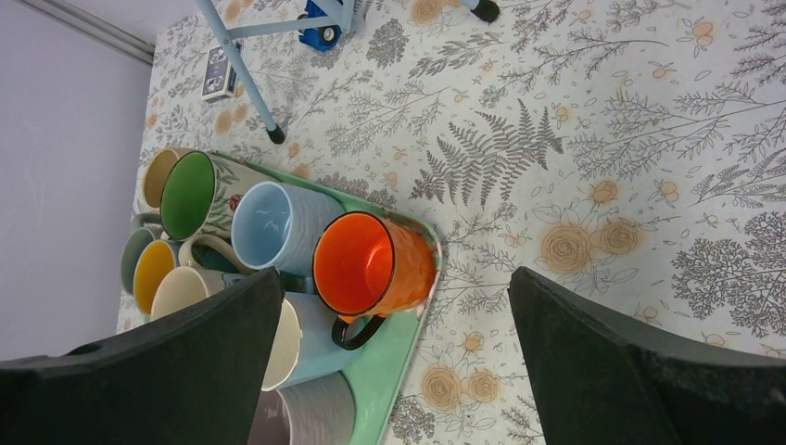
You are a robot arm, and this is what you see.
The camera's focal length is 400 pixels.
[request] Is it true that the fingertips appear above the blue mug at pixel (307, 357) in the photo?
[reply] Yes.
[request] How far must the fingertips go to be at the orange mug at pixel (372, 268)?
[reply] Measured at the fingertips, my distance to the orange mug at pixel (372, 268) is 10.7 inches.
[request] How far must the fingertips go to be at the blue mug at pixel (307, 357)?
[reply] Measured at the fingertips, my distance to the blue mug at pixel (307, 357) is 8.5 inches.
